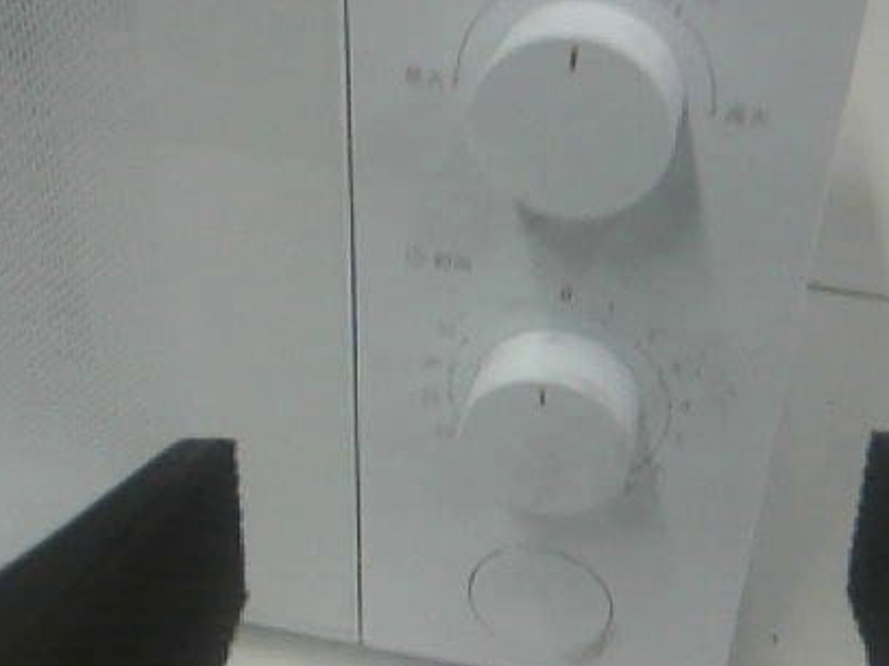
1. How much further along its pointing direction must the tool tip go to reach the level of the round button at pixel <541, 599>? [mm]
118 mm
